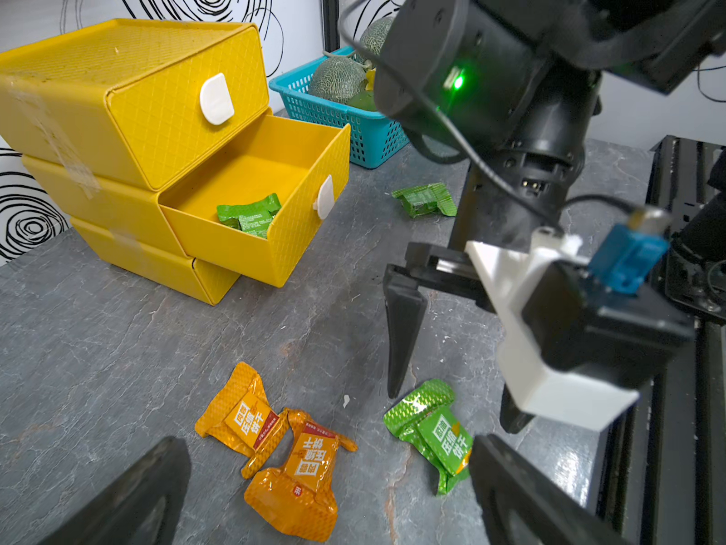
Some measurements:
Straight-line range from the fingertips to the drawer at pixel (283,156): 36.8 cm.
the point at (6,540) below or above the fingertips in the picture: Below.
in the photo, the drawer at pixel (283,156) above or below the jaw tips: Above.
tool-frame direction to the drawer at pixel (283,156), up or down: Up.
